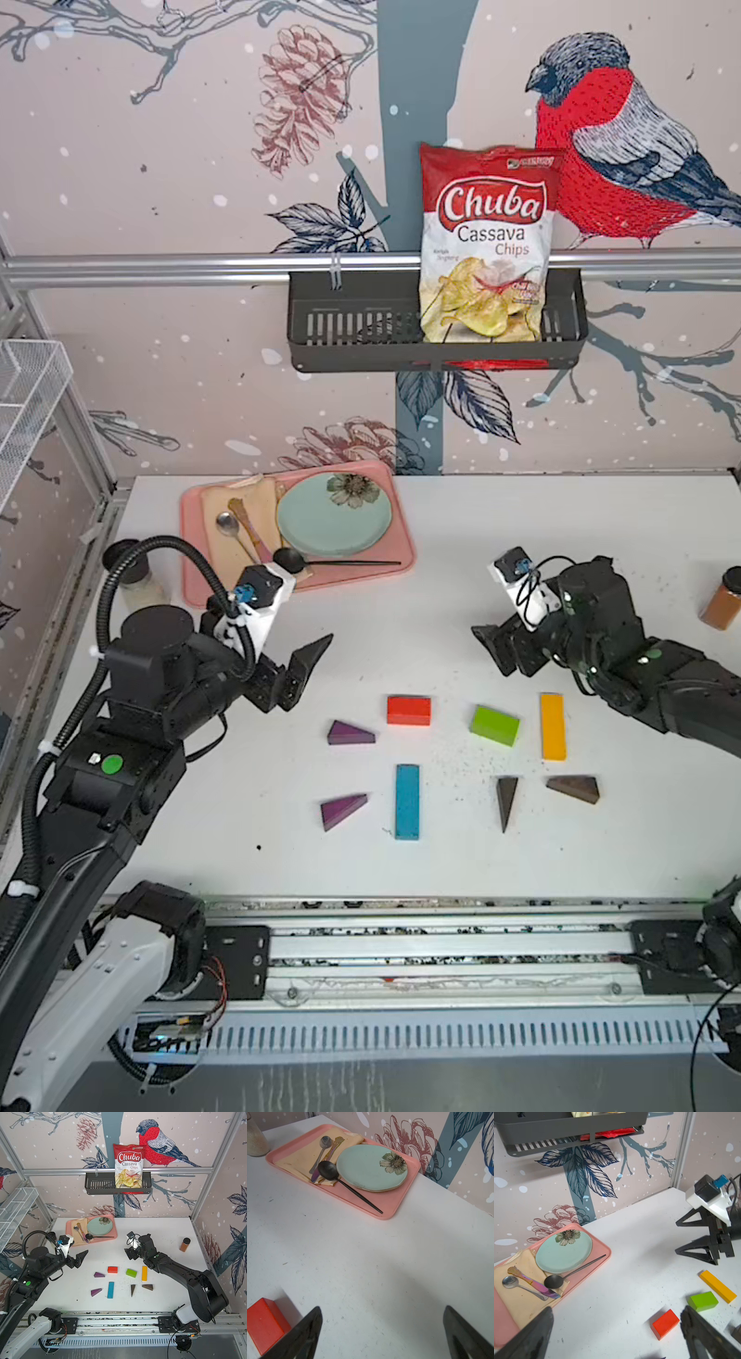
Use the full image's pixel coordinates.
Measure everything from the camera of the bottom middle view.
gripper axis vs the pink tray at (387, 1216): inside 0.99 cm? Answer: No
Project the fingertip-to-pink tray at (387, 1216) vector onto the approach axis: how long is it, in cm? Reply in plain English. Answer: 24.1 cm more.
